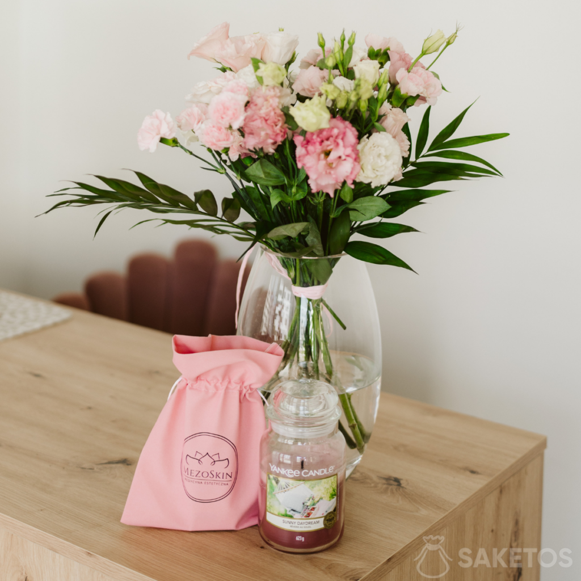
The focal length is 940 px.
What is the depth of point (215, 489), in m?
0.97
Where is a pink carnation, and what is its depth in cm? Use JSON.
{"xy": [329, 155], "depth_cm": 87.2}
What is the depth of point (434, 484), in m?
1.10
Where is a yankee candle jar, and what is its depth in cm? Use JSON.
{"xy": [303, 468], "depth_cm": 91.8}
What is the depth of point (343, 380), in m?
1.03
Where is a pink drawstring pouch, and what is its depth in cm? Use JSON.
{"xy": [206, 438], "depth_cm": 96.0}
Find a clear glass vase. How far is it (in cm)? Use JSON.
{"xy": [321, 331], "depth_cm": 101.7}
